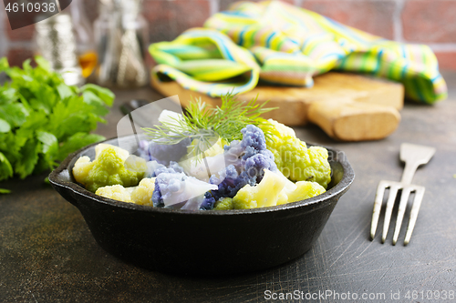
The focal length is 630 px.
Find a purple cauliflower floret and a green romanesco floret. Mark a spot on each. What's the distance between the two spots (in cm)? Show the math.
Purple cauliflower floret: pixel (243, 163), depth ≈ 32.2 cm
Green romanesco floret: pixel (106, 169), depth ≈ 33.9 cm
Difference across the image ≈ 7.3 cm
Depth difference = 33.9 - 32.2 = 1.7 cm
Total distance = √(difference across the image² + depth difference²) = √(7.3² + 1.7²) = 7.5 cm
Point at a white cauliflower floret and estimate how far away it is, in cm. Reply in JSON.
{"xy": [115, 193], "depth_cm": 32.2}
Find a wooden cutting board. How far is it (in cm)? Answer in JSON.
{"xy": [323, 105], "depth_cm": 54.3}
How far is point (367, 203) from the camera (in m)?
0.407
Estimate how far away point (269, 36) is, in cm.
63.3
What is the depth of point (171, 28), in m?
0.770
